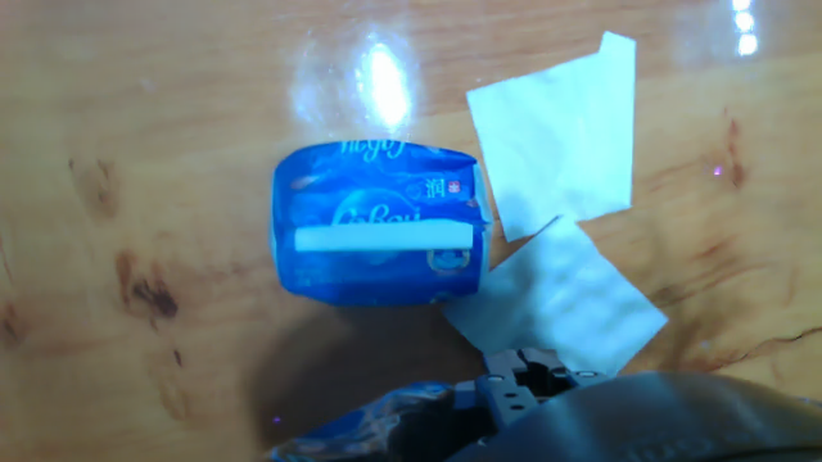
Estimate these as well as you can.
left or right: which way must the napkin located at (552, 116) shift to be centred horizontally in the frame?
left
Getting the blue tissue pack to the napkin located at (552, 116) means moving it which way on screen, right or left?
right
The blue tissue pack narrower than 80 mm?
no
